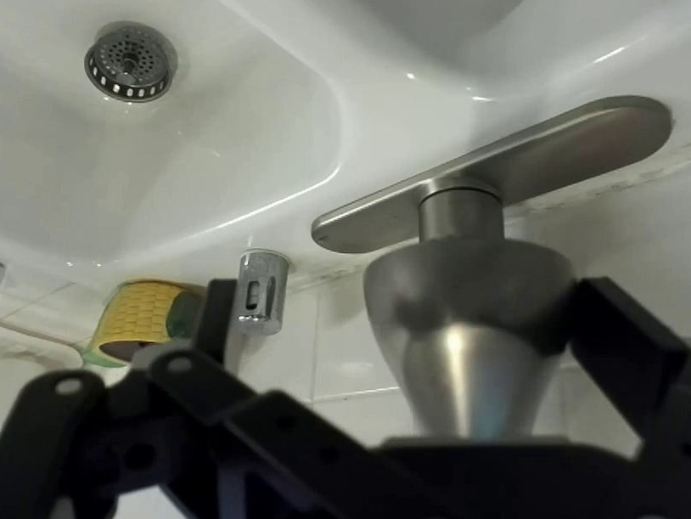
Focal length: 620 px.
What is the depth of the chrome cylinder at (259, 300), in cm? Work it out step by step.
Real size ≈ 7.3 cm
Endpoints: (255, 335), (266, 250)
Size in pixels = √((266 − 255)² + (335 − 250)²) = 86 px
Depth = focal length × real size / size in pixels = 620 × 7.3 / 86 = 52.6 cm
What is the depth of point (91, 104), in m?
0.65
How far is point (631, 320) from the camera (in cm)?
13.2
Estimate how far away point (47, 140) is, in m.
0.63
